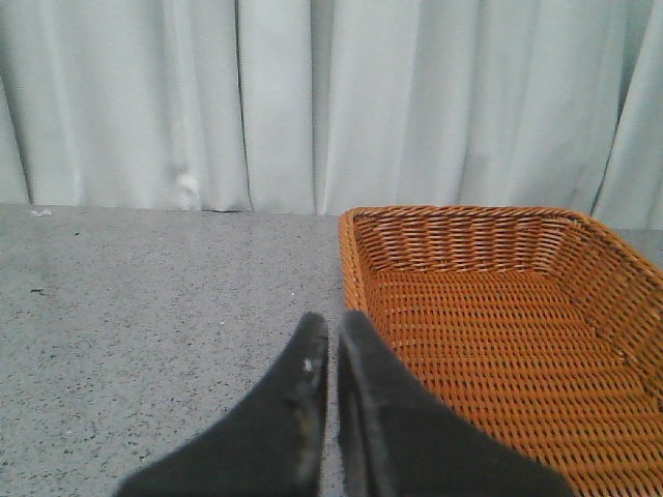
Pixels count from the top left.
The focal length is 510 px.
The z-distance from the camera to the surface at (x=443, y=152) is 0.61 meters.
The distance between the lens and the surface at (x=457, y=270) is 0.49 meters.
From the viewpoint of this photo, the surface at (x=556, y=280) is 0.47 meters away.
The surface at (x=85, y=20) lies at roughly 0.55 meters from the camera.
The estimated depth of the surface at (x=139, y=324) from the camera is 0.42 meters.
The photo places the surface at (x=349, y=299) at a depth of 0.34 meters.
